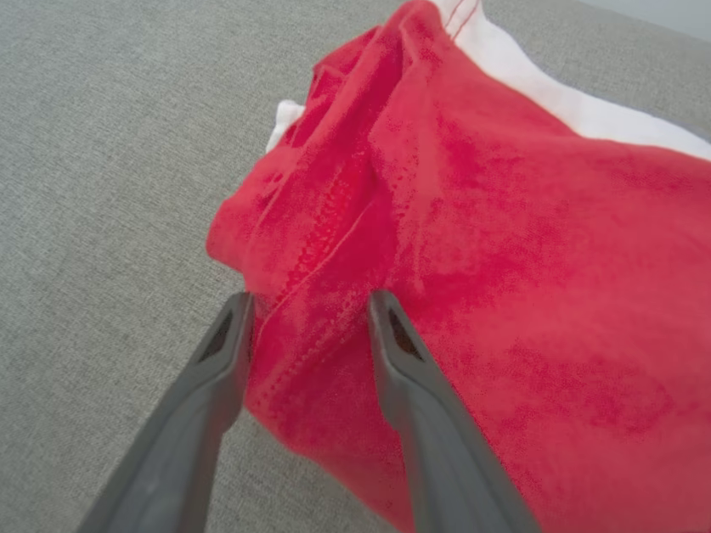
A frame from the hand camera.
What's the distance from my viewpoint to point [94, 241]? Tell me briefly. Looks like 0.176 metres.
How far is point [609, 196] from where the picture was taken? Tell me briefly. 0.136 metres or so.
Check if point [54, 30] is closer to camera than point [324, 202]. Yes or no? No.
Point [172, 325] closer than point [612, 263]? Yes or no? No.
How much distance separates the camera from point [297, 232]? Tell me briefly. The depth is 0.116 metres.
